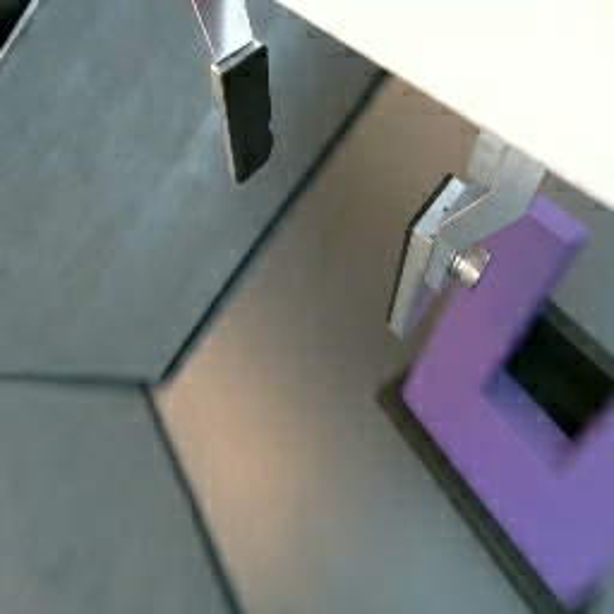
Query: How far from point (312, 540) is point (468, 512) (mm)?
Result: 105 millimetres
Query: What's the depth to point (99, 543) (mm)?
Result: 254 millimetres
Query: please estimate depth for point (312, 540)
Give it in mm.
Result: 245 millimetres
Query: Does the camera see point (85, 416) from a shorter distance than point (560, 464)? Reply YES or NO.
Result: NO
Query: Quick one: depth of point (269, 185) (mm)?
Result: 308 millimetres
